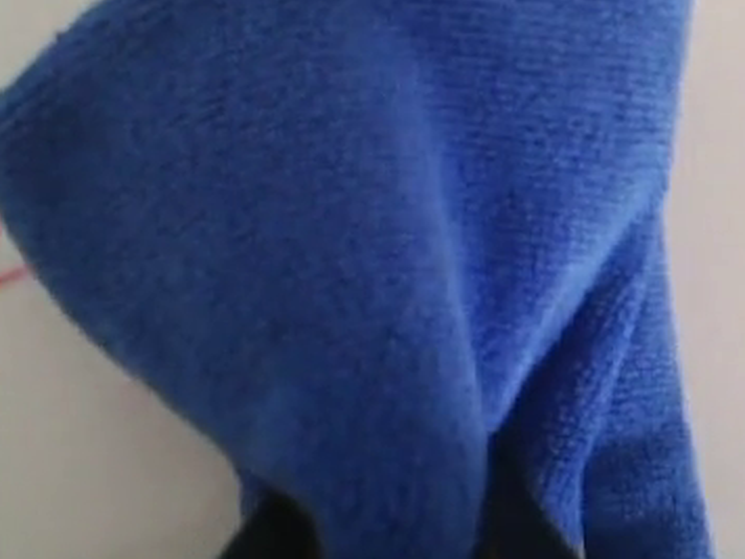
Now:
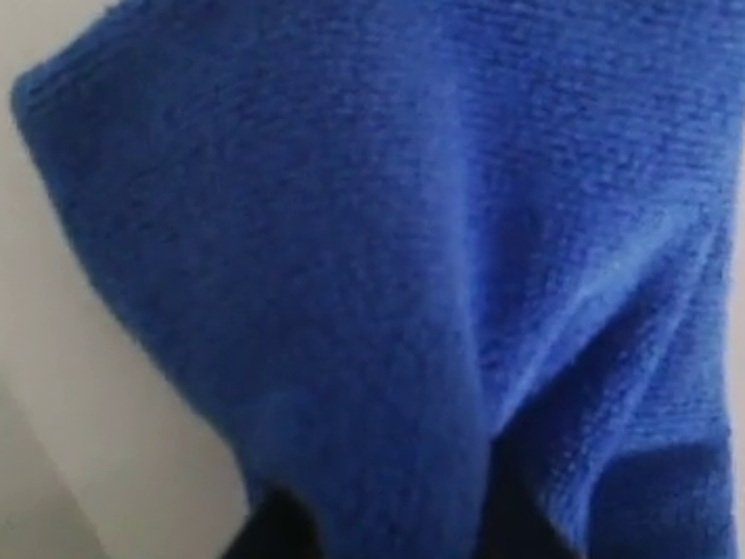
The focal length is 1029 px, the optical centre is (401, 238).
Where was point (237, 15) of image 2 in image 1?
moved
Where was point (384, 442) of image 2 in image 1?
moved
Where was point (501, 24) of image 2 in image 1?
moved
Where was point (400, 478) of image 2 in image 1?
moved
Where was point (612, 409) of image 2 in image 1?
moved
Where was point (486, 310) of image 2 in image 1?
moved
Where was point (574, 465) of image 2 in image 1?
moved
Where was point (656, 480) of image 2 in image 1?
moved
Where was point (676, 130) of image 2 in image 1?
moved
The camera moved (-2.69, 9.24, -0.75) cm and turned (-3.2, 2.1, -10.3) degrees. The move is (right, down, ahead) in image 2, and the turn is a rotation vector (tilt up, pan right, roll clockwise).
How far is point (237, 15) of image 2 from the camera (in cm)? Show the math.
Same point in image 1: it moved, so can't triangulate
Depth by eye ≈ 10.1 cm
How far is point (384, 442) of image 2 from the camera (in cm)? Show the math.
Same point in image 1: it moved, so can't triangulate
Depth by eye ≈ 8.8 cm
